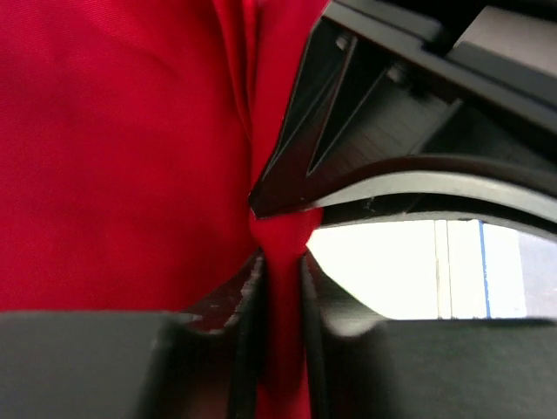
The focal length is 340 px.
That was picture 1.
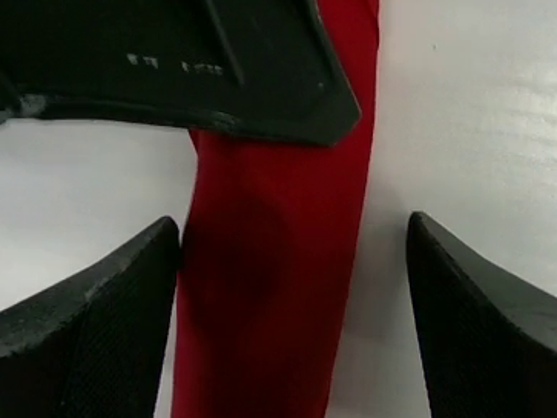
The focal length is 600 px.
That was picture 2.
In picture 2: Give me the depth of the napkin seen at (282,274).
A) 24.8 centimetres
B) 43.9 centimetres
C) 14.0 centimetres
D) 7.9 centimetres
C
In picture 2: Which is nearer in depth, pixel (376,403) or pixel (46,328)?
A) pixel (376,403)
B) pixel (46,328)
B
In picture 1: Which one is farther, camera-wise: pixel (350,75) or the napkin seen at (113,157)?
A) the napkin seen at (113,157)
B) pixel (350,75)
A
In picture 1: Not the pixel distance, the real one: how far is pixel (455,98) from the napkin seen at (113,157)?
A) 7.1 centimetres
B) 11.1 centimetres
B
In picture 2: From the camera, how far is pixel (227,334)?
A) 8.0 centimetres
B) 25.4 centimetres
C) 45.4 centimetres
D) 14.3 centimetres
D
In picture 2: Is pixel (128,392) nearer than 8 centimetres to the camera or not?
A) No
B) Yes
A
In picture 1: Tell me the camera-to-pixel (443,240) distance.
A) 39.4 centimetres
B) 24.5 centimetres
B
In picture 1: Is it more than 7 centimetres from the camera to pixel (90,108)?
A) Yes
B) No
A
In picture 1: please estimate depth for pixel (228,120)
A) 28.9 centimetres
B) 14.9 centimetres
B
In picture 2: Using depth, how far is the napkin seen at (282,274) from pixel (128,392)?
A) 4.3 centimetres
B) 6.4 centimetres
A
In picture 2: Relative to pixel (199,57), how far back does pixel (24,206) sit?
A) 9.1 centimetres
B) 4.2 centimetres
A
